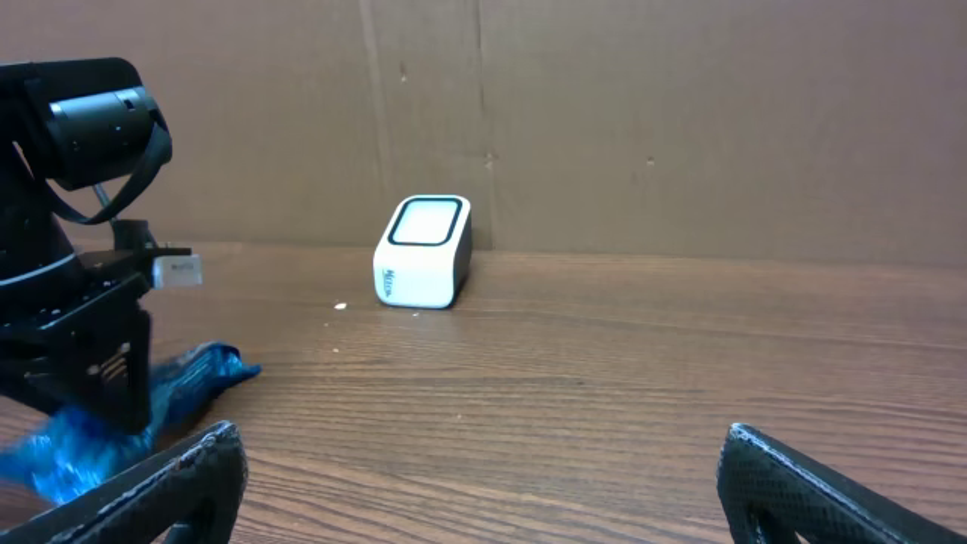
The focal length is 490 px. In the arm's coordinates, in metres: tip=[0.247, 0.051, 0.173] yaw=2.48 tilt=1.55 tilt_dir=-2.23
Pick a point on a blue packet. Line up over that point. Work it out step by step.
Blue packet: pixel (76, 452)
Going straight down, the gripper lands: below the image
Gap right in the image ≈ -0.265 m
Gap up in the image ≈ 0.150 m
Image right, in the arm's axes = (cos(yaw), sin(yaw)) = (cos(2.48), sin(2.48)) = (-0.789, 0.614)
Image up, in the arm's axes = (-sin(yaw), cos(yaw)) = (-0.614, -0.789)
Move = gap right × image right + gap up × image up = -0.265 × (-0.789, 0.614) + 0.150 × (-0.614, -0.789) = (0.117, -0.281) m
New position = tip + move = (0.247, 0.051) + (0.117, -0.281) = (0.364, -0.230) m
Distance to move = √(0.117² + (-0.281)²) = 0.304 m
Lined up already (within 0.02 m)? 0.304 ≥ 0.02, so no
